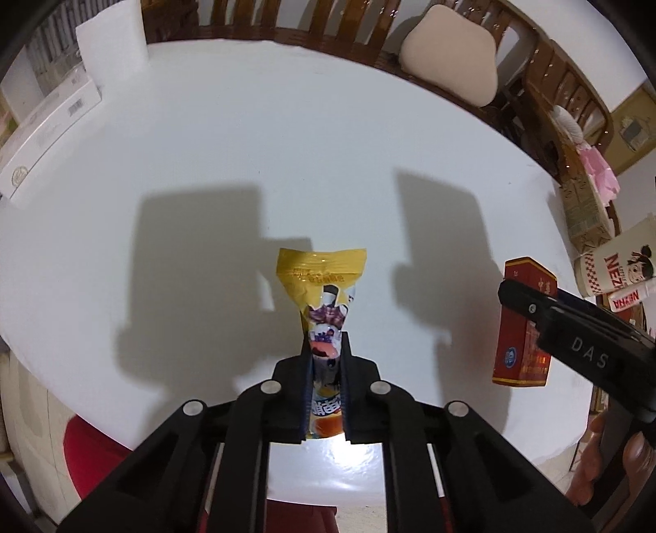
Would the yellow snack wrapper at [322, 287] be farther from the viewpoint than the spot at pixel [445, 288]? Return a boolean.
false
is the spot at pixel [316, 276] closer than 0.2 m to the camera
Return a boolean.
true
From the camera, how far is the white worktop at [286, 143]?
0.190 m
How much distance lies between the yellow snack wrapper at [322, 287] and the white worktop at [286, 143], point to point?
0.150 m
how far away is the spot at pixel [179, 304] from the camera in this shot
0.141 m
